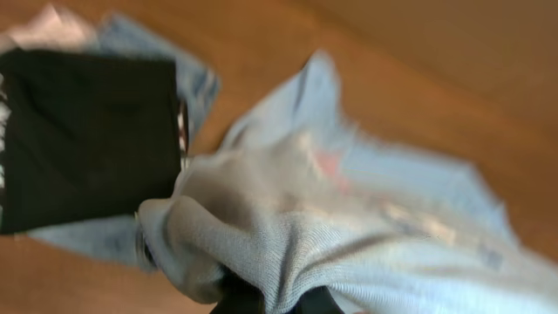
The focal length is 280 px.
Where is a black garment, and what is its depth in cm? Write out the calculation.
Pixel: (88, 140)
Edge pixels: (91, 54), (91, 218)
Span in the image = 218 - 54 = 164 px
True span ~ 20.6 cm
Depth = focal length * true span / span in the image = 280 * 20.6 / 164 = 35.2 cm
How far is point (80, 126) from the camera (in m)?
0.331
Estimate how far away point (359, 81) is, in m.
0.582
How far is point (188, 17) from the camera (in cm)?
52.4
